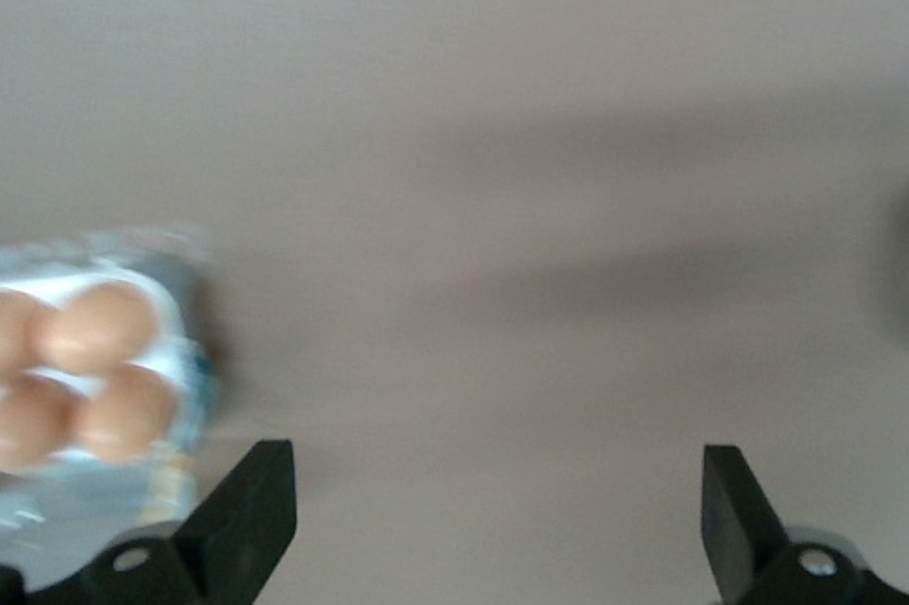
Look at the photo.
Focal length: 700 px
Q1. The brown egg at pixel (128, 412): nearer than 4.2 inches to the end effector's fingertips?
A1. No.

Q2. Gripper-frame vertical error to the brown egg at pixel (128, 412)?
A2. Down by 2.1 inches.

